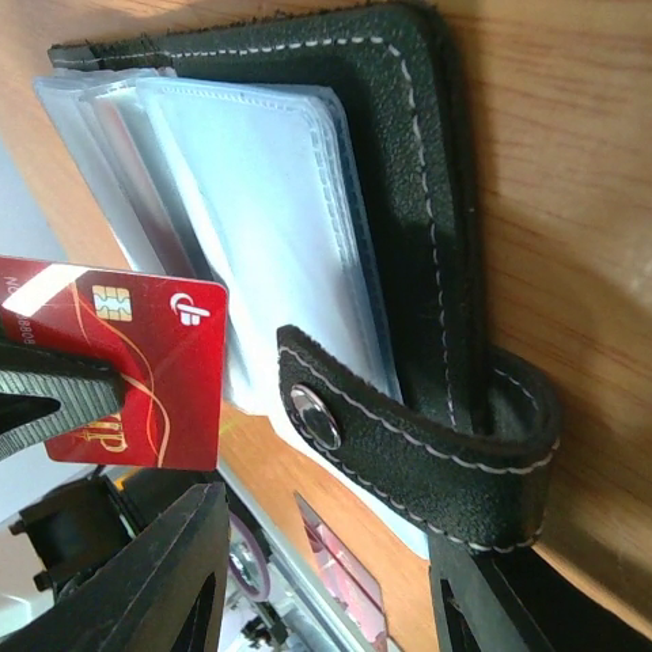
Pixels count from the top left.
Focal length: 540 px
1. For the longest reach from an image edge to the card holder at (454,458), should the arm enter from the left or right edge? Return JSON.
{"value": "left"}
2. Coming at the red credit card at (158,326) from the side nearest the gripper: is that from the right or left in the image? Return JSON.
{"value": "right"}
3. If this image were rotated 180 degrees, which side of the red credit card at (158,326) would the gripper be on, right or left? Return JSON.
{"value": "left"}
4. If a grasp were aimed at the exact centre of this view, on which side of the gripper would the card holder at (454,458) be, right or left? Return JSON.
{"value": "right"}
